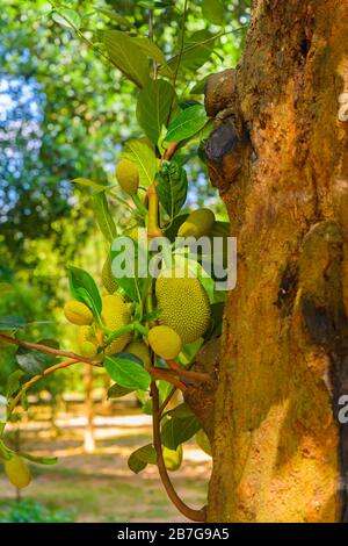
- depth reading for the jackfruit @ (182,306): 268 cm
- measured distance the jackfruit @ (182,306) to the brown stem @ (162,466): 35 cm
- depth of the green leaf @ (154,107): 288 cm
